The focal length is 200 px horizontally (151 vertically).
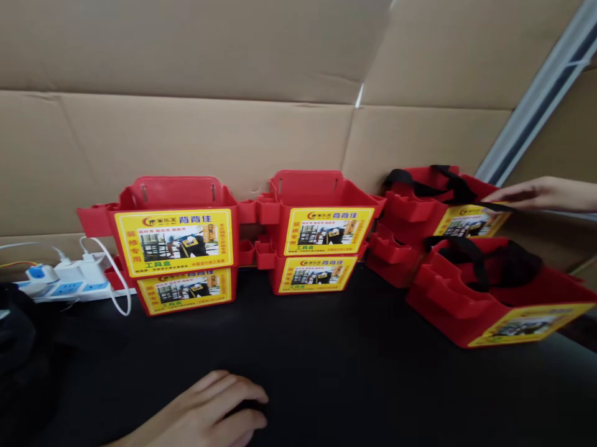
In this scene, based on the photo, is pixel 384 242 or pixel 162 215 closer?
pixel 162 215

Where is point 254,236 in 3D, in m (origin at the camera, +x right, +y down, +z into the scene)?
(-0.087, 0.035, 0.388)

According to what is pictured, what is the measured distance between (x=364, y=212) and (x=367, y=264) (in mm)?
242

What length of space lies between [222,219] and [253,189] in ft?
0.445

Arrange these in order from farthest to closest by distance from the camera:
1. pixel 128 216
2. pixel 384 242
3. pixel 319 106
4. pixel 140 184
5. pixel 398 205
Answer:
pixel 384 242, pixel 398 205, pixel 319 106, pixel 140 184, pixel 128 216

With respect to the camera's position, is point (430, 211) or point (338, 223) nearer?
point (338, 223)

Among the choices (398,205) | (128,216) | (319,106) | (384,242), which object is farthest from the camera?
(384,242)

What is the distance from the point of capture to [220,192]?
0.322m

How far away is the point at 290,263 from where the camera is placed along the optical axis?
329mm

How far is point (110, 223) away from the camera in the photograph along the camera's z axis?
18.3 centimetres

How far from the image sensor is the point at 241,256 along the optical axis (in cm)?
34.4

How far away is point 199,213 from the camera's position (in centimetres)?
22.2

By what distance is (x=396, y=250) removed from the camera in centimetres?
39.5

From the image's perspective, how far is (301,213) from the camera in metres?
0.281

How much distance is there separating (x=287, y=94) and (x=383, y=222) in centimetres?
34.9

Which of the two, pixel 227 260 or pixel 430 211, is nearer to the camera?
pixel 227 260

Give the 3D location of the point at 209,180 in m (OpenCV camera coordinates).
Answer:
(-0.147, -0.096, 0.306)

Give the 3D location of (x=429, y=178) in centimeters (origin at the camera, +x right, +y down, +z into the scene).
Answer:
(24.4, -11.4, 43.7)

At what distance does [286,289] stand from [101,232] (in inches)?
11.82

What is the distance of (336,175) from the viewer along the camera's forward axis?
1.267 feet

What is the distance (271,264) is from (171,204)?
0.212m

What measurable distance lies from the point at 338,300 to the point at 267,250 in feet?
0.574

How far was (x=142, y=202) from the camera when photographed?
0.267 metres
